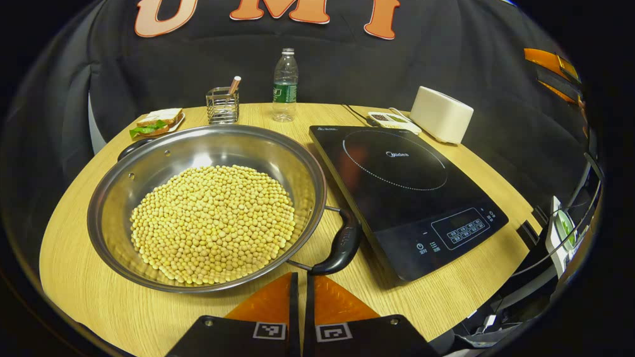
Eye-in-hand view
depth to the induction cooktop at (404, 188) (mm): 263
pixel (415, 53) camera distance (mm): 626
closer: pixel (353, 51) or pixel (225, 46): pixel (225, 46)
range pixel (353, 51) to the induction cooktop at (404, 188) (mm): 700
